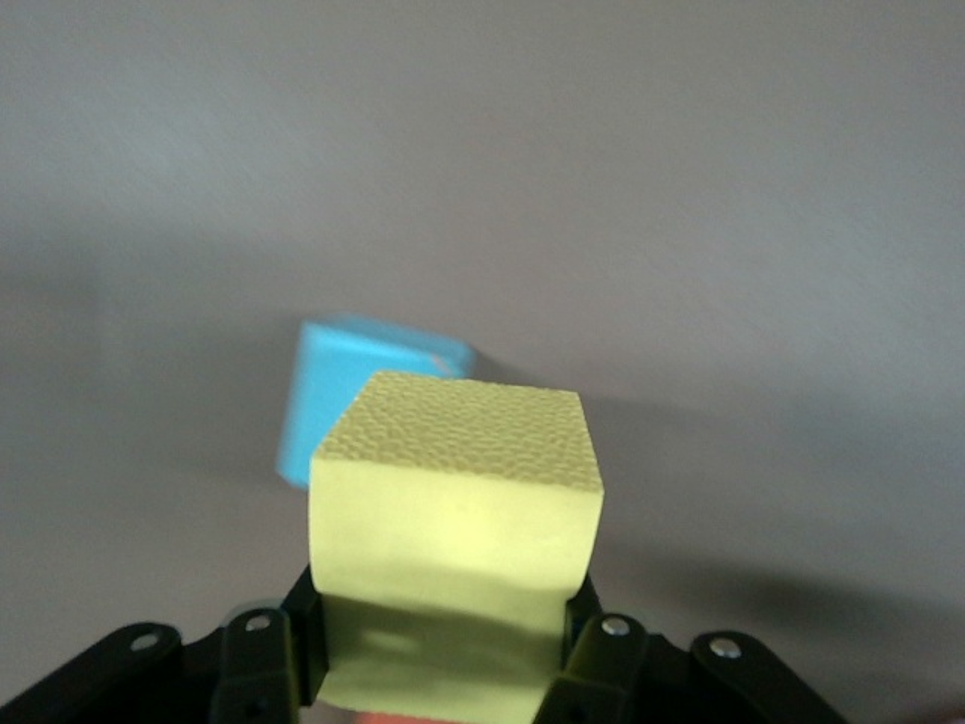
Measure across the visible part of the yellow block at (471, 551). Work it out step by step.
Actual size ≈ 5.8 cm
Opposite edges: (309, 532), (586, 565)
Size in pixels = √((586 − 309)² + (565 − 532)²) = 279 px
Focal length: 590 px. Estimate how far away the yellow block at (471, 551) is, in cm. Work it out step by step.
Depth = focal length × actual size / size in pixels = 590 × 5.8 / 279 = 12.3 cm
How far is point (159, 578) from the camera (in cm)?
29.7
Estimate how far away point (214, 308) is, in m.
0.27
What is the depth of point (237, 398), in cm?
28.0
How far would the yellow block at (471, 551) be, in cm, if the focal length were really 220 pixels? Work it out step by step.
Depth = focal length × actual size / size in pixels = 220 × 5.8 / 279 = 4.6 cm
